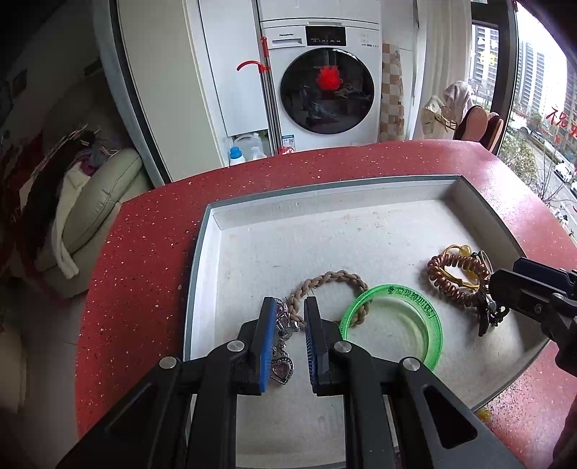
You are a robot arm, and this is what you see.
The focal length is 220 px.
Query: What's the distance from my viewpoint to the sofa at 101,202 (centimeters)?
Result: 51.6
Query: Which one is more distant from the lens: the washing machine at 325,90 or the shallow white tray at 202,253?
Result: washing machine
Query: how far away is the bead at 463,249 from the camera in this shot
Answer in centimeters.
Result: 16.3
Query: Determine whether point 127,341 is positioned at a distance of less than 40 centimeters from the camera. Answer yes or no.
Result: Yes.
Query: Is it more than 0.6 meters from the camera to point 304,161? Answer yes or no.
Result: No.
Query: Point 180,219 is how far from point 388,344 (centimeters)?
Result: 25.7
